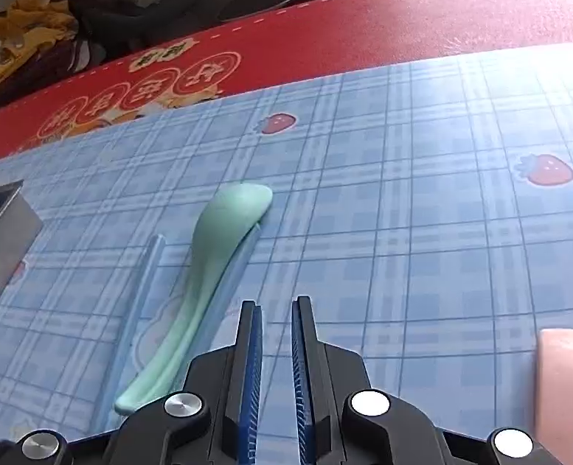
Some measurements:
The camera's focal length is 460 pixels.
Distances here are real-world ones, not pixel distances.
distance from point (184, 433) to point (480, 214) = 0.166 m
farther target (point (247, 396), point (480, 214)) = Point (480, 214)
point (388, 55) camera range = 0.326 m
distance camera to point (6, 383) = 0.217 m
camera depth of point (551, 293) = 0.154 m
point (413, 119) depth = 0.259 m
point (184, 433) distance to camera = 0.073 m
